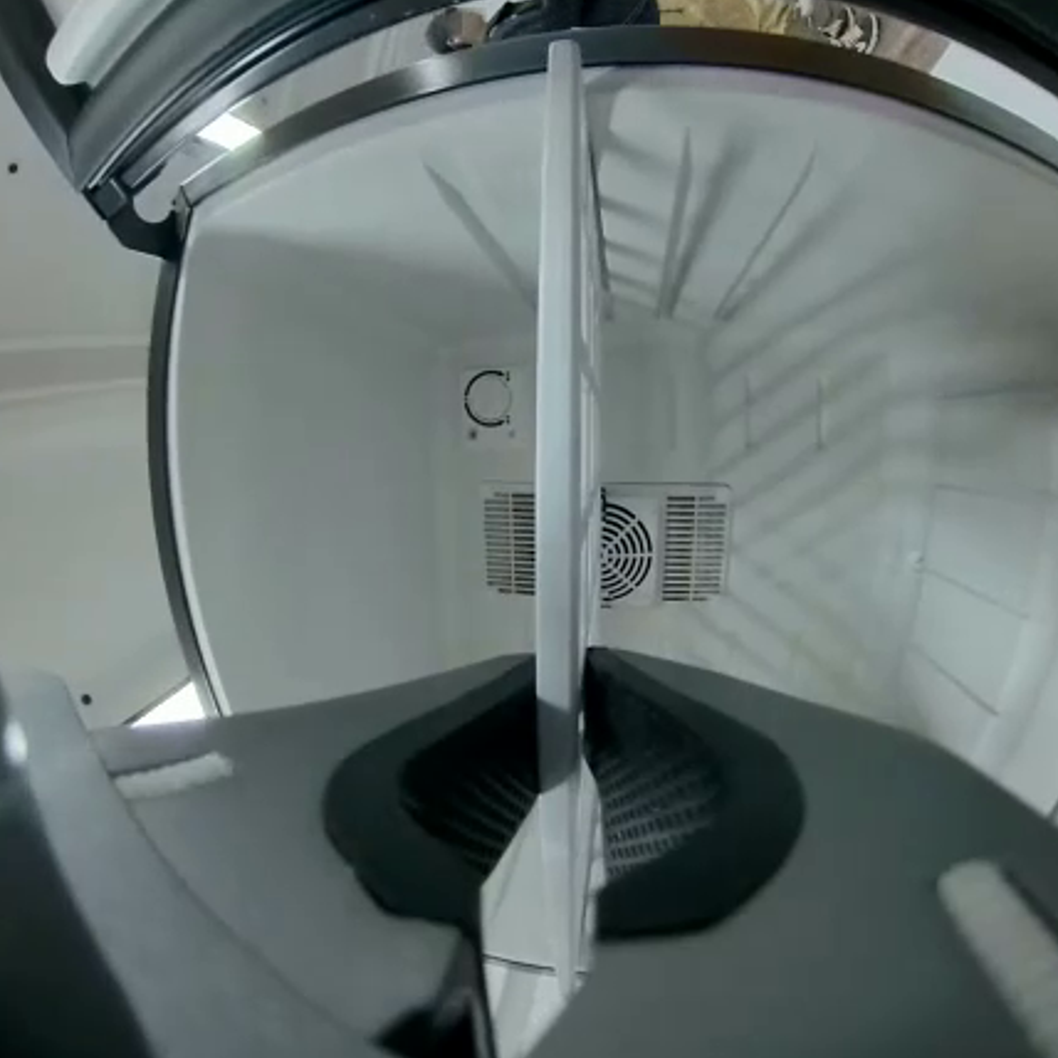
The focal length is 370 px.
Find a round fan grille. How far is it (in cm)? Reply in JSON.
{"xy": [626, 542], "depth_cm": 28.9}
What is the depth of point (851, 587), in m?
0.267
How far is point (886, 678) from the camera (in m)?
0.261
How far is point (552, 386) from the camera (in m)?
0.088
